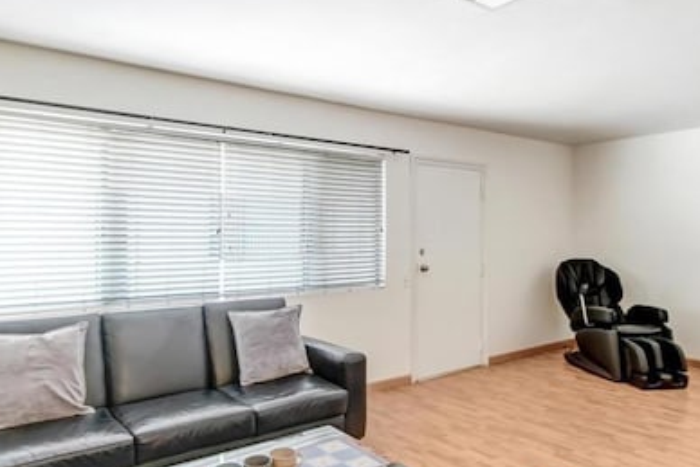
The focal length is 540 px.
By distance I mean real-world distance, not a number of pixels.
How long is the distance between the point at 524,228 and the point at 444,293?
1428 mm

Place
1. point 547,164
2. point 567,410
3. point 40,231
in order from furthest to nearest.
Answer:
point 547,164
point 567,410
point 40,231

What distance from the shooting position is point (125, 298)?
10.9 feet

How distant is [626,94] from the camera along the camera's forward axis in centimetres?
411

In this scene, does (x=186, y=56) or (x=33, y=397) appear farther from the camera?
(x=186, y=56)

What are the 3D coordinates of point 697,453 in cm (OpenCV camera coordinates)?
(210, 133, 322)

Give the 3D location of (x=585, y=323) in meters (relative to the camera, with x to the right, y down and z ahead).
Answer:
(2.36, 0.91, 5.38)

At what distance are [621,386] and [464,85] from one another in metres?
2.95

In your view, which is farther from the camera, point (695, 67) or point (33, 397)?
point (695, 67)

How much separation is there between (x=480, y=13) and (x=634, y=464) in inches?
103

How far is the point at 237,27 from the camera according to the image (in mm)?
2788

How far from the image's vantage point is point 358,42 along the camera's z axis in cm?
301

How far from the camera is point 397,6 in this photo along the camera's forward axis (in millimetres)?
2555

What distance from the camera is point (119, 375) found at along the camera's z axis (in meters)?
2.90

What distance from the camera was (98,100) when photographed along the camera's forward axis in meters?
3.24

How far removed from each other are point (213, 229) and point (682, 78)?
10.9ft

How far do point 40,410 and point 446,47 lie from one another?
2.82 metres

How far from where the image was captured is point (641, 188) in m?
5.80

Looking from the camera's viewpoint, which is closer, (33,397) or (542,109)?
(33,397)

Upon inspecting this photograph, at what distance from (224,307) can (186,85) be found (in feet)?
4.85

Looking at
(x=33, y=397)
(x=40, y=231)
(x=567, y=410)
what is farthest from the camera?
(x=567, y=410)

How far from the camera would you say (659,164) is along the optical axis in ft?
18.6

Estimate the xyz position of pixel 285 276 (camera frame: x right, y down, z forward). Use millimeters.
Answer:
(-480, 329, 4029)
